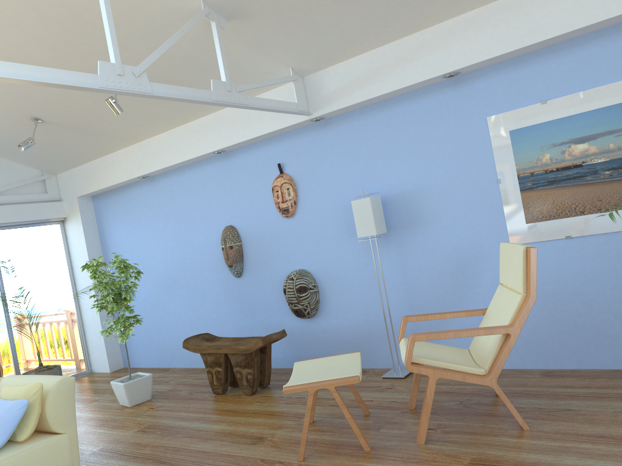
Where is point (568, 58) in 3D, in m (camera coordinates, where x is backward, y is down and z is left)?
(-3.54, -1.15, -1.69)

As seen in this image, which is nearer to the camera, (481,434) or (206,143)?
(481,434)

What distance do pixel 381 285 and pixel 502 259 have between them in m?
1.31

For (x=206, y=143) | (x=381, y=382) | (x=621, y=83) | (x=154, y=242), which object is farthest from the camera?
(x=154, y=242)

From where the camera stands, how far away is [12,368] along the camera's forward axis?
6086 mm

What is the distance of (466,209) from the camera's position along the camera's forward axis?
159 inches

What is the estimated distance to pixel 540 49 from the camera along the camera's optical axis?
3627 millimetres

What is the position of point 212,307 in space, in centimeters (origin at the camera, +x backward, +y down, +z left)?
(-574, 80, 105)

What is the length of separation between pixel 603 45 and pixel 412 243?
6.18ft

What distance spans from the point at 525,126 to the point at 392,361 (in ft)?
6.69

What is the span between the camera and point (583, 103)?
351 centimetres

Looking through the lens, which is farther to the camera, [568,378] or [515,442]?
[568,378]

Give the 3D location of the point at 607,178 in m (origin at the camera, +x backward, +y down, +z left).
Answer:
(-3.48, -0.35, -1.92)

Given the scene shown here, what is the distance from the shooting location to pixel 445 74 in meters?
3.84

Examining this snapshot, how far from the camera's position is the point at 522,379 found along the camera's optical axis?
3718 millimetres

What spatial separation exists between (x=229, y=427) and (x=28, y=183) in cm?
437

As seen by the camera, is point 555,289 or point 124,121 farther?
point 124,121

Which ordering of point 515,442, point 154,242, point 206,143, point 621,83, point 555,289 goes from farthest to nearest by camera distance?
1. point 154,242
2. point 206,143
3. point 555,289
4. point 621,83
5. point 515,442

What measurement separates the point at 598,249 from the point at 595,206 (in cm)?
28

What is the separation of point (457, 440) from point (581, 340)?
1.34m

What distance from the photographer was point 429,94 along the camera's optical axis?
4.11 metres

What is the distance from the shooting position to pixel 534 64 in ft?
12.0

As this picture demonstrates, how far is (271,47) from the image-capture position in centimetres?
414
